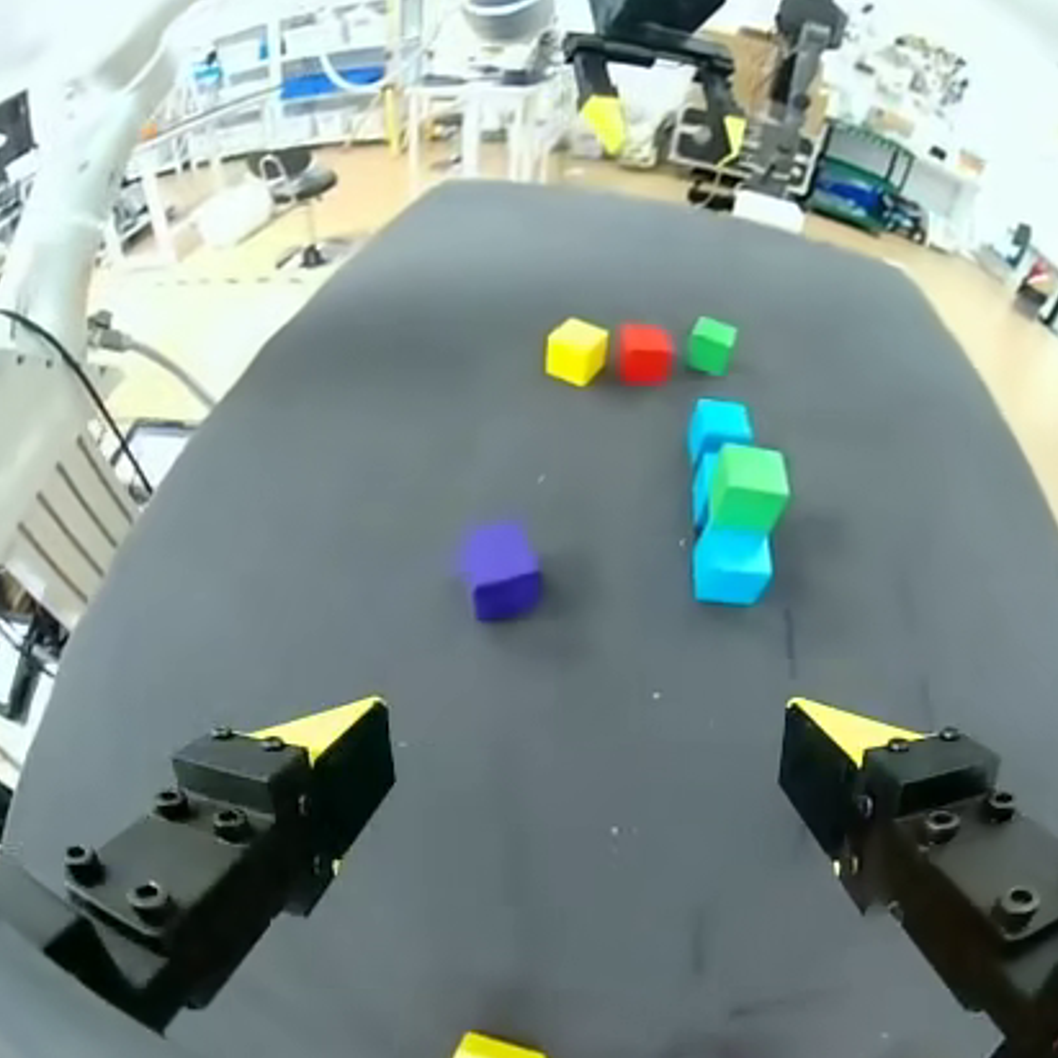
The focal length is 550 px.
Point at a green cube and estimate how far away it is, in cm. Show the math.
Position in the image: (752, 482)
Opposite edges: (745, 528), (755, 449)
Span in pixels = √((755 - 745)² + (528 - 449)²) = 80 px
Real span ≈ 3.8 cm
Depth = focal length · real span / span in pixels = 550 · 3.8 / 80 = 26.1 cm
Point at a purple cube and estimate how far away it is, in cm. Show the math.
Position in the image: (500, 562)
Opposite edges: (487, 526), (516, 617)
Span in pixels = √((516 - 487)² + (617 - 526)²) = 96 px
Real span ≈ 4.3 cm
Depth = focal length · real span / span in pixels = 550 · 4.3 / 96 = 24.6 cm
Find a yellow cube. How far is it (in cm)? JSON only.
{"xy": [575, 353], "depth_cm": 34.4}
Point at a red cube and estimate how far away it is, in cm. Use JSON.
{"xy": [644, 343], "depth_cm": 35.4}
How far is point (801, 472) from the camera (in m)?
0.339
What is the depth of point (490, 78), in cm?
158.6
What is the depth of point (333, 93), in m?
2.838
